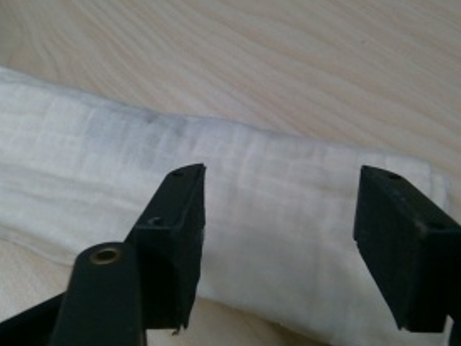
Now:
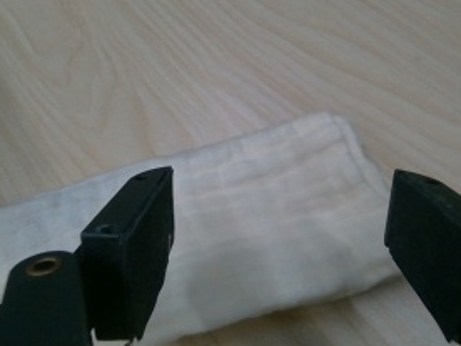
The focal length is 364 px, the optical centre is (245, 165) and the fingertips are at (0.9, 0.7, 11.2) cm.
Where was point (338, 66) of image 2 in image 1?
[285, 52]
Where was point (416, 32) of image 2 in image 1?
[361, 16]
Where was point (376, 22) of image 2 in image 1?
[322, 8]
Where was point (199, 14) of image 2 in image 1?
[145, 7]
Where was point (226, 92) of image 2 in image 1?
[173, 84]
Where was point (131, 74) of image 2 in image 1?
[75, 72]
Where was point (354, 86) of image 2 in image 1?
[301, 71]
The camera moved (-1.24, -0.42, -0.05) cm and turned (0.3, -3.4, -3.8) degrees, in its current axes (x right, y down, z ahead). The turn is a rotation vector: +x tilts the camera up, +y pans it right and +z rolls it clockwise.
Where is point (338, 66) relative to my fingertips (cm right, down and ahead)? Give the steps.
Match in image 1: (285, 52)
Lens distortion: small
With the camera's turn undone = (285, 52) rotated by (-0.3, 3.4, 3.8) degrees = (314, 57)
Parallax in x = 314 - 338 = -24 px
Pixels from centre = 314 - 245 = 69 px
Depth = (focal length * move right - pixels from centre * move ahead) / parallax = (364 * (-1.24) - 69 * (-0.05)) / (-24) = (-451.36 - (-3.45)) / (-24) = -447.91 / (-24) = 18.7 cm
Right of the camera = (x - centre x) * depth / focal length = (338 - 245) * 18.7 / 364 = 4.8 cm
Down from the camera = (y - centre y) * depth / focal length = (66 - 165) * 18.7 / 364 = -5.1 cm
From the fingertips = (right, down, depth) - fingertips = (4.8, -5.1, 18.7) - (0.9, 0.7, 11.2) = (3.9, -5.8, 7.5) cm
Between the fingers? no
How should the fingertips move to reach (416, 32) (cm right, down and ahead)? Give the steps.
Match in image 1: (361, 16)
Lens distortion: small
With the camera's turn undone = (361, 16) rotated by (-0.3, 3.4, 3.8) degrees = (395, 24)
Parallax in x = 395 - 416 = -21 px
Pixels from centre = 395 - 245 = 150 px
Depth = (focal length * move right - pixels from centre * move ahead) / parallax = (364 * (-1.24) - 150 * (-0.05)) / (-21) = (-451.36 - (-7.5)) / (-21) = -443.86 / (-21) = 21.1 cm
Right of the camera = (x - centre x) * depth / focal length = (416 - 245) * 21.1 / 364 = 9.9 cm
Down from the camera = (y - centre y) * depth / focal length = (32 - 165) * 21.1 / 364 = -7.7 cm
From the fingertips = (right, down, depth) - fingertips = (9.9, -7.7, 21.1) - (0.9, 0.7, 11.2) = (9.0, -8.4, 9.9) cm
Between the fingers? no
